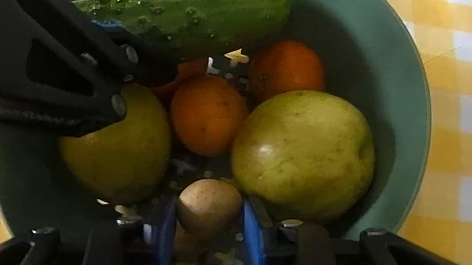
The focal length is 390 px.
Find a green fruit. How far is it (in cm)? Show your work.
Pixel: (303, 151)
Endpoints: (276, 203), (340, 98)
Apparent size = √((340 − 276)² + (203 − 98)²) = 123 px
True size ≈ 5.3 cm
Distance = focal length × true size / apparent size = 390 × 5.3 / 123 = 16.8 cm
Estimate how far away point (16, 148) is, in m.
0.169
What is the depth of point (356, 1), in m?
0.177
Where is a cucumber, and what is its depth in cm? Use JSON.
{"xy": [206, 19], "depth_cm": 17.1}
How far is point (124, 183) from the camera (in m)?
0.185
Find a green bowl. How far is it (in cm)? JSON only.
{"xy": [366, 49], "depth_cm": 18.0}
